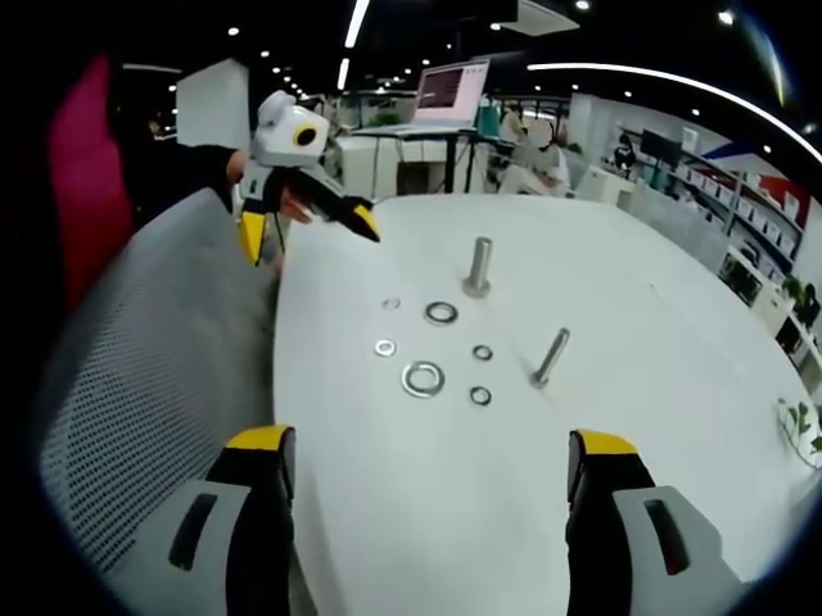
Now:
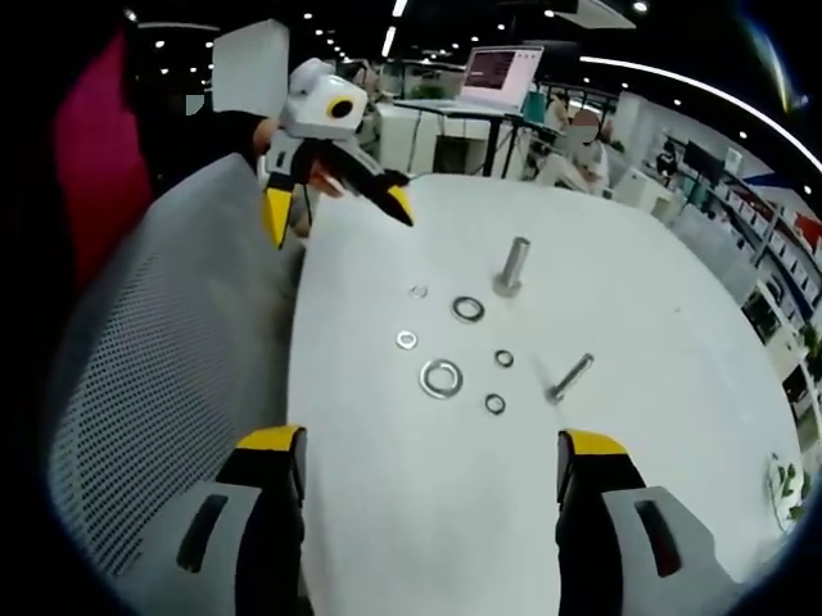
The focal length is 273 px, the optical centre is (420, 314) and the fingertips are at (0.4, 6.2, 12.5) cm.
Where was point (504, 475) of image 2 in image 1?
[500, 463]
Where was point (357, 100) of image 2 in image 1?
[320, 128]
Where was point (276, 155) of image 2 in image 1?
[249, 183]
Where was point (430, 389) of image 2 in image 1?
[413, 390]
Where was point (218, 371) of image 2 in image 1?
[205, 391]
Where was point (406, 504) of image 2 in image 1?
[403, 503]
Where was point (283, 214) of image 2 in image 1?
[257, 237]
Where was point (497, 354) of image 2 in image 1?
[475, 350]
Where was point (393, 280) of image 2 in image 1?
[366, 295]
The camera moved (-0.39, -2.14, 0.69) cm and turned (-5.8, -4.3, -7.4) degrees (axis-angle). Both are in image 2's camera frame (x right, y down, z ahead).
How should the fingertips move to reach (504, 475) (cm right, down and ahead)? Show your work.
In image 1: (500, 463)
Lens distortion: too large to triangulate
Estimated depth ≈ 16.7 cm
Right of the camera ≈ 6.1 cm
Down from the camera ≈ 11.7 cm
From the fingertips = (right, down, depth) - fingertips = (6.1, 11.7, 16.7) - (0.4, 6.2, 12.5) = (5.7, 5.5, 4.2) cm
Is that point where the fingertips would close? no
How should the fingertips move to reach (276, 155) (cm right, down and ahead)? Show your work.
In image 1: (249, 183)
Lens distortion: too large to triangulate
Estimated depth ≈ 17.3 cm
Right of the camera ≈ -11.8 cm
Down from the camera ≈ -13.0 cm
From the fingertips = (right, down, depth) - fingertips = (-11.8, -13.0, 17.3) - (0.4, 6.2, 12.5) = (-12.2, -19.2, 4.8) cm
Is that point where the fingertips would close? no
